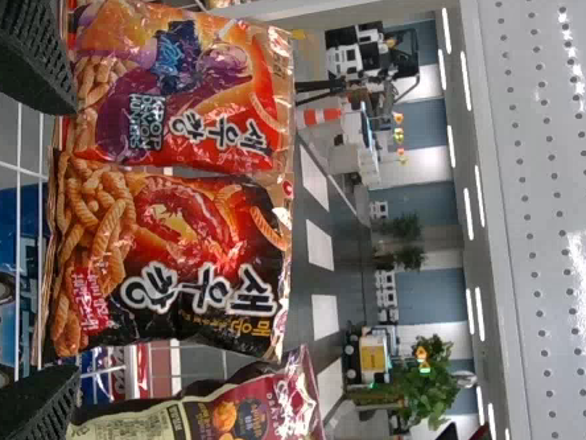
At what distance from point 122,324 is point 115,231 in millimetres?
73

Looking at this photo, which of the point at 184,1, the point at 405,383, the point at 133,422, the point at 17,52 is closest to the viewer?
the point at 17,52

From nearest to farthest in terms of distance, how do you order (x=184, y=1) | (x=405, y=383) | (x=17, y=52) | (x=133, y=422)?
(x=17, y=52), (x=133, y=422), (x=184, y=1), (x=405, y=383)

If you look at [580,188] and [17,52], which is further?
[580,188]

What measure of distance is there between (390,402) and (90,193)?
676.8 centimetres

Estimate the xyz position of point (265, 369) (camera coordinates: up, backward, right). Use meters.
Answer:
(-0.132, -0.454, -0.024)

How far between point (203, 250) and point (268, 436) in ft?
0.543

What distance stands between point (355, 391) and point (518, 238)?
6596mm

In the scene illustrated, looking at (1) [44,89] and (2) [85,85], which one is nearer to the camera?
(1) [44,89]

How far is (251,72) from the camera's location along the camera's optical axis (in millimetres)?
492

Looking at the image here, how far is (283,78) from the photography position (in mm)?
519

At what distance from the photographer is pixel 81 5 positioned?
45.1 centimetres

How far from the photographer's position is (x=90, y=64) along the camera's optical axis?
0.441 meters

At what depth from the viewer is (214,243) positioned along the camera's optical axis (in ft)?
1.384

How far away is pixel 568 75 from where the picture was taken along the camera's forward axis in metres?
0.445

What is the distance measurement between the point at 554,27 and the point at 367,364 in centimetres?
662.9

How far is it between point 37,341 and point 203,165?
0.200 m

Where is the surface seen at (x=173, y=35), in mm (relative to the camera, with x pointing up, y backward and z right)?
(166, -467, -107)

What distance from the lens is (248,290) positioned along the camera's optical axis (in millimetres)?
436

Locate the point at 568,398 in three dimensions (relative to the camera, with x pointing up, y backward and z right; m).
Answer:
(-0.142, -0.409, 0.218)

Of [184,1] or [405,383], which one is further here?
[405,383]

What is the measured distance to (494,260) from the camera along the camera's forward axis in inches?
17.25

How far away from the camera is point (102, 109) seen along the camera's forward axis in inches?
17.47
